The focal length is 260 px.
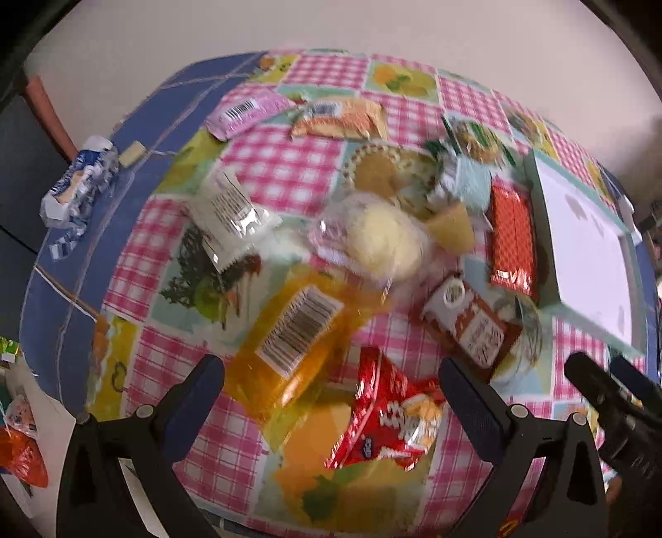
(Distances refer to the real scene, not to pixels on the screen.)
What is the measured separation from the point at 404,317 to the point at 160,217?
0.24m

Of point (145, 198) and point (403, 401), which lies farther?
point (145, 198)

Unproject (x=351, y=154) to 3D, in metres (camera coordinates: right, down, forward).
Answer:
(0.022, -0.134, 0.238)

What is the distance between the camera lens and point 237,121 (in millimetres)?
222

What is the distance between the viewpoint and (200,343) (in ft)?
0.56

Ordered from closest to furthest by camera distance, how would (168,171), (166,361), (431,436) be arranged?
1. (431,436)
2. (166,361)
3. (168,171)

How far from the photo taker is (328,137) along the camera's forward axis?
0.25 m

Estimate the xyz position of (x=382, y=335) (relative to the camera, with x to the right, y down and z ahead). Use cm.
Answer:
(3.8, 3.7, 17.7)

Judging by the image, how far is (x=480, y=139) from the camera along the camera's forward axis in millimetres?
197

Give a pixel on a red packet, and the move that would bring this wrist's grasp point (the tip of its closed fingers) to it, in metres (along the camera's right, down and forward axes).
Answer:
(393,414), offset (0.033, 0.032, -0.016)

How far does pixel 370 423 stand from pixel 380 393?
17 millimetres

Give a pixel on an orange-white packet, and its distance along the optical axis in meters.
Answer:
(339,120), 0.215 meters

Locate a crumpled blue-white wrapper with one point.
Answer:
[77, 182]

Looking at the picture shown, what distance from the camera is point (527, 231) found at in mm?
200

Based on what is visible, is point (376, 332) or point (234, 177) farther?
point (234, 177)

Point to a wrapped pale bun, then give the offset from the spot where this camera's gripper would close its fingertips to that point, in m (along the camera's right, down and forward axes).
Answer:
(381, 240), offset (0.033, -0.063, 0.029)

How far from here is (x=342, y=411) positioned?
0.16 meters

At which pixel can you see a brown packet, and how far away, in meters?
(472, 327), 0.155 meters

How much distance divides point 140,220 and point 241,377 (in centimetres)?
20.9

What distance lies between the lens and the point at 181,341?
6.73 inches

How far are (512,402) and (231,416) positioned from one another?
22.3 cm

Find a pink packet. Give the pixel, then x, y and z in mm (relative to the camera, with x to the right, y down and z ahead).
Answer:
[244, 114], at (-94, -187, 224)

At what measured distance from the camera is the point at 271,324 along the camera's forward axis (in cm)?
13.4
